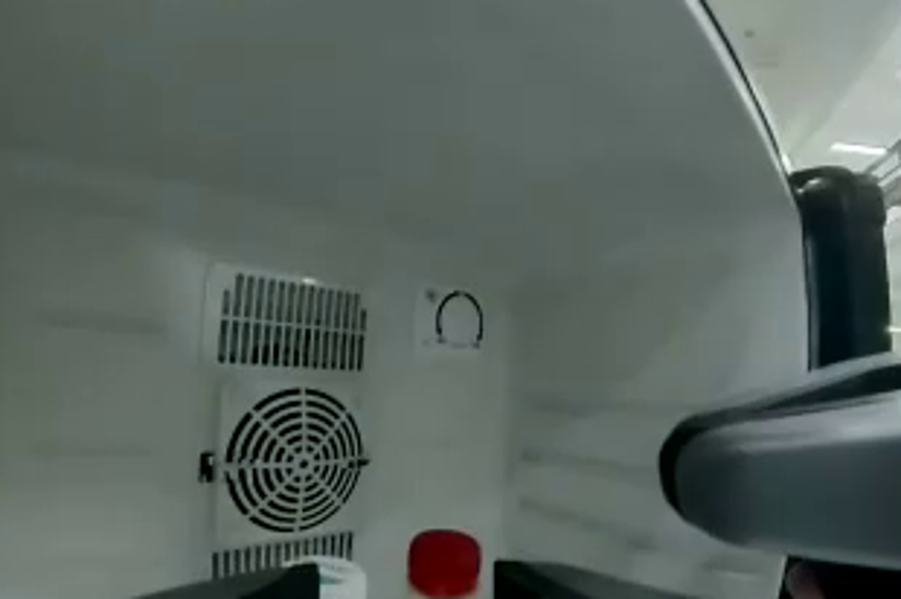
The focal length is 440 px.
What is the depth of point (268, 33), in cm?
10.1
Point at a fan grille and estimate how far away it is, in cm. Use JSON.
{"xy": [292, 455], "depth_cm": 23.0}
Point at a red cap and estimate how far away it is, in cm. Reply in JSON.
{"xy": [446, 562], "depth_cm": 17.6}
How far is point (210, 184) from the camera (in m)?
0.20
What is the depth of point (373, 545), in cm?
26.5
